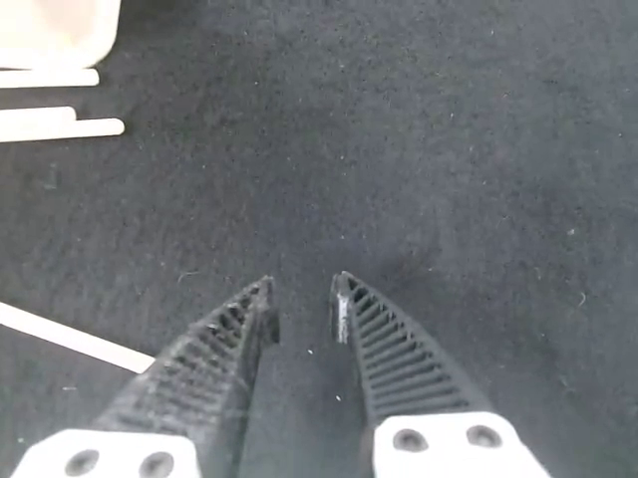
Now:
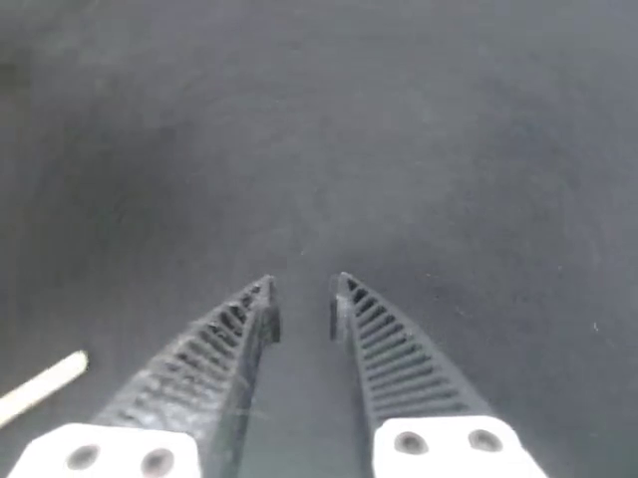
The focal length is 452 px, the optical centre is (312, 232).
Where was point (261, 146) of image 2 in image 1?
[402, 154]
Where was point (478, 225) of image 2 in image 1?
[592, 298]
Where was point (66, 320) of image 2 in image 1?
[175, 262]
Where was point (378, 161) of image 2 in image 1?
[511, 205]
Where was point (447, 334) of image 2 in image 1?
[535, 394]
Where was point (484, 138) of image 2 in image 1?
[618, 216]
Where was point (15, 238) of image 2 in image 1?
[145, 167]
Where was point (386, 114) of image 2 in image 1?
[530, 161]
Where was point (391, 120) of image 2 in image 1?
[534, 169]
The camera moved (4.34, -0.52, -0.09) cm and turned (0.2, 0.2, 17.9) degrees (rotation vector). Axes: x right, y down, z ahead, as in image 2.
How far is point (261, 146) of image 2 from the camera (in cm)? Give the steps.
Same point in image 1: (402, 154)
Lens distortion: small
Corrected for the turn = (402, 154) rotated by (-0.2, -0.2, -17.9) degrees = (372, 132)
Disparity in x = 372 - 261 = 111 px
Pixels from centre = 372 - 312 = 60 px
Depth = (focal length × move right - pixels from centre × move ahead) / disparity = (452 × 4.34 - 60 × (-0.09)) / 111 = (1961.68 - (-5.4)) / 111 = 1967.08 / 111 = 17.7 cm
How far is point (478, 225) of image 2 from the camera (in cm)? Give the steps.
Same point in image 1: (592, 298)
Lens distortion: small
Corrected for the turn = (592, 298) rotated by (-0.2, -0.2, -17.9) degrees = (597, 211)
Disparity in x = 597 - 478 = 119 px
Pixels from centre = 597 - 312 = 285 px
Depth = (focal length × move right - pixels from centre × move ahead) / disparity = (452 × 4.34 - 285 × (-0.09)) / 119 = (1961.68 - (-25.65)) / 119 = 1987.33 / 119 = 16.7 cm
